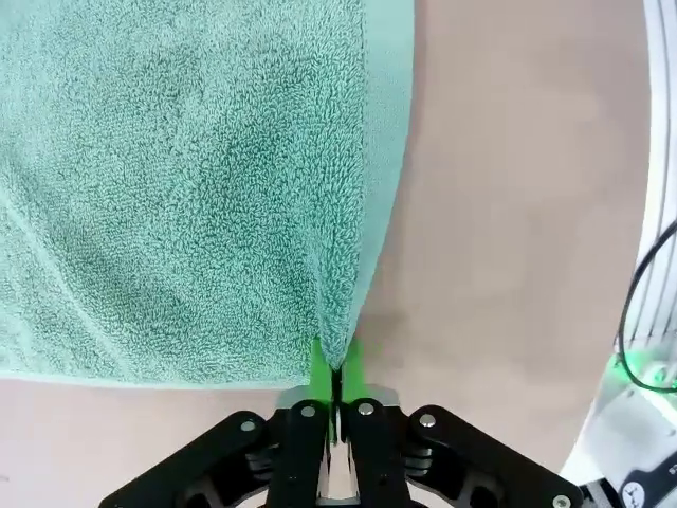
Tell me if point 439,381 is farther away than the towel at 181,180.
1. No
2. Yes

2

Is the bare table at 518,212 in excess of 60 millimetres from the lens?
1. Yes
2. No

1

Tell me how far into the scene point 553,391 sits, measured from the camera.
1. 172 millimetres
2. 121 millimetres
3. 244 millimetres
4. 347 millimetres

1

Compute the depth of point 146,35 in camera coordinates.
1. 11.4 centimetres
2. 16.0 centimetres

1

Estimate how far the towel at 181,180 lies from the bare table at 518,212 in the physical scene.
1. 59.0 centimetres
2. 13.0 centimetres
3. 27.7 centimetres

2

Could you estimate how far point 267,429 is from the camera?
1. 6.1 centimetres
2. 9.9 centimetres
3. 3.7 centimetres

2

